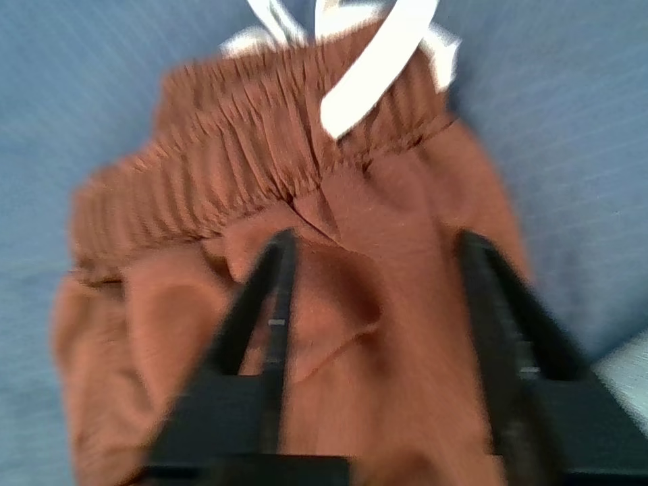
The depth of the spot at pixel [358, 40] is 13.1 cm.
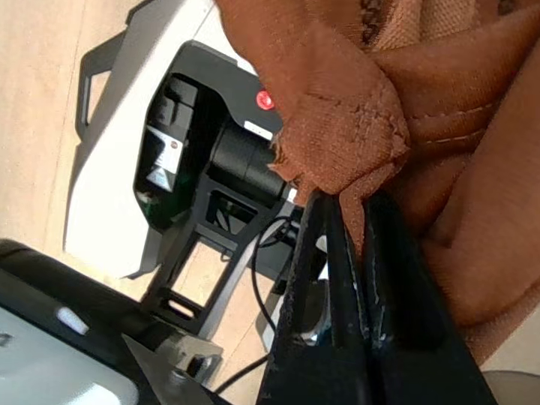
The depth of the spot at pixel [136, 118] is 66.1 cm.
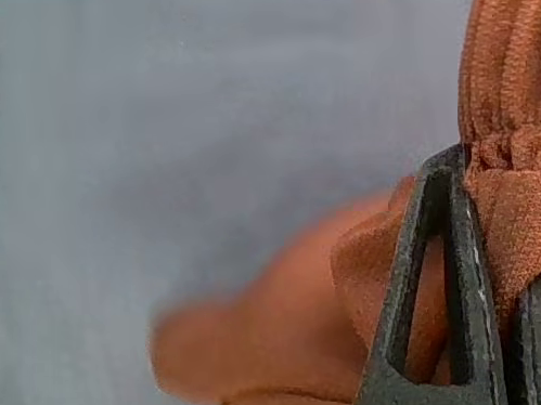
The depth of the spot at pixel [215, 244] is 43.6 cm.
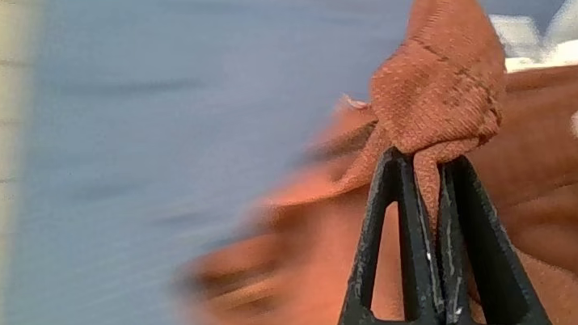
The depth of the spot at pixel [153, 147] is 31.8 cm.
